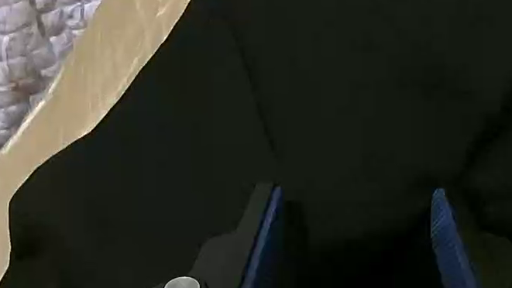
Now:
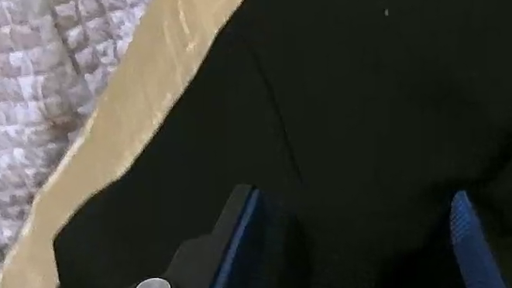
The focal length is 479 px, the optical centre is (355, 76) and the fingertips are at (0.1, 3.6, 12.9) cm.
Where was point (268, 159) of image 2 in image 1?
[248, 138]
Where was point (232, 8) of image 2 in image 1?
out of view
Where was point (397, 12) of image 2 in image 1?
out of view
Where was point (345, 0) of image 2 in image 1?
out of view
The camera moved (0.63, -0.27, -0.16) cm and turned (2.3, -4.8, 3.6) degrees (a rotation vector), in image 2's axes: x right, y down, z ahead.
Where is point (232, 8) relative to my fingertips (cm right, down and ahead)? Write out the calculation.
Same point in image 1: out of view, so can't triangulate
Depth by eye ≈ 30.7 cm
Right of the camera ≈ -8.1 cm
Down from the camera ≈ -4.5 cm
Offset = (right, down, depth) − fingertips = (-8.1, -4.5, 30.7) − (0.1, 3.6, 12.9) = (-8.2, -8.1, 17.8) cm
Between the fingers? no
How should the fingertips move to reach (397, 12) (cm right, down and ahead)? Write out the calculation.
Same point in image 1: out of view, so can't triangulate
Depth by eye ≈ 15.3 cm
Right of the camera = (x − centre x) × depth ÷ focal length = (397 − 355) × 15.3 ÷ 479 = 1.3 cm
Down from the camera = (y − centre y) × depth ÷ focal length = (12 − 76) × 15.3 ÷ 479 = -2.0 cm
Offset = (right, down, depth) − fingertips = (1.3, -2.0, 15.3) − (0.1, 3.6, 12.9) = (1.2, -5.6, 2.4) cm
Between the fingers? no
